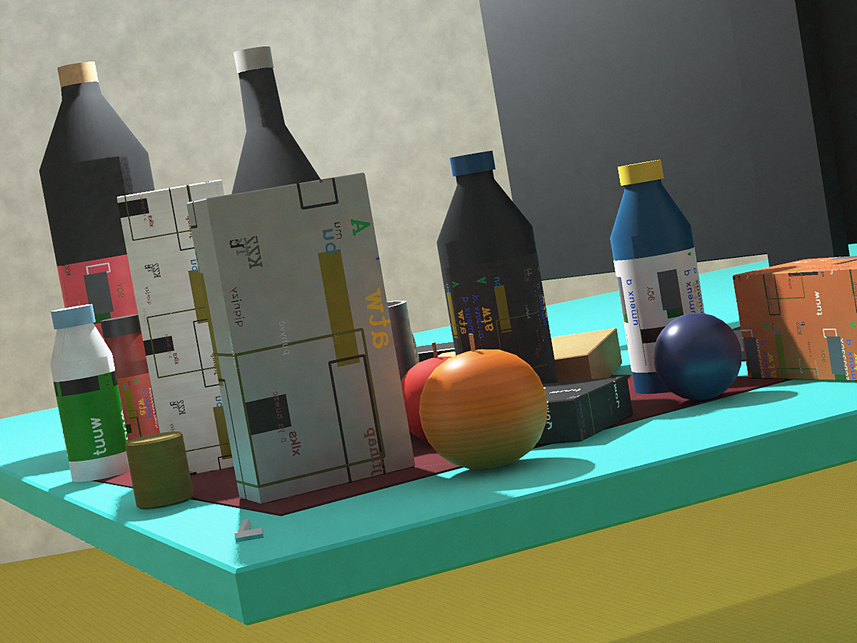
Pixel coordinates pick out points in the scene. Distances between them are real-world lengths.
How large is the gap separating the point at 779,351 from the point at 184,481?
0.40 meters

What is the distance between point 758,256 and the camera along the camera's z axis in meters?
4.53

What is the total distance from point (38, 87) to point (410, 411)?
3.52 m

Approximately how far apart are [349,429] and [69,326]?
29.9cm

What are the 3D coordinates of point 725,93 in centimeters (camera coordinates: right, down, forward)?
(23.2, -17.8, 135.8)

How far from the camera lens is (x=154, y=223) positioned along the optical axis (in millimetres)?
1172

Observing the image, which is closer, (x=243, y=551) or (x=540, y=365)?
(x=243, y=551)

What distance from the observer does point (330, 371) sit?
103.3cm

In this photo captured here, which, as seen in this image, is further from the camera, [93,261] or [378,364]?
[93,261]

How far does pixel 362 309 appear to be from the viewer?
1.04 m

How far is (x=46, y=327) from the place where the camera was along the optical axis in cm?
447.3

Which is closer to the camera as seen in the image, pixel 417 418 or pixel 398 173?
pixel 417 418

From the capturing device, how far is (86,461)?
1.24 m

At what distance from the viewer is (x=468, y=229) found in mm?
1171

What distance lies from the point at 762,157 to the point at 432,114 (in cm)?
319.0

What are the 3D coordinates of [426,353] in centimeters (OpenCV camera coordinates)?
(-0.2, 2.7, 147.9)

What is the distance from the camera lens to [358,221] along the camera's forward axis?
1.04 metres
